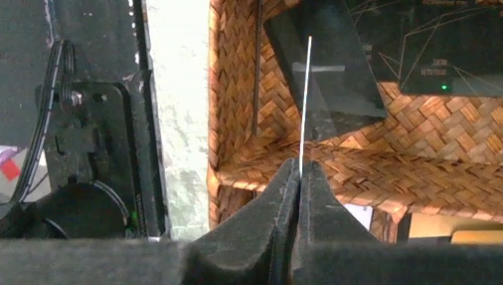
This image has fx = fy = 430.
Operator: For this image, determine the depth of the spot at pixel [350, 110].
1. 14 cm
2. 27 cm
Robot: 2
Operator: camera distance: the thin credit card at [306, 100] less than the wicker tray at [231, 79]?
1. No
2. Yes
Robot: 1
Operator: From this vantage point, how far off is the dark card marked VIP at [476, 48]?
1. 13 cm
2. 24 cm
Robot: 2
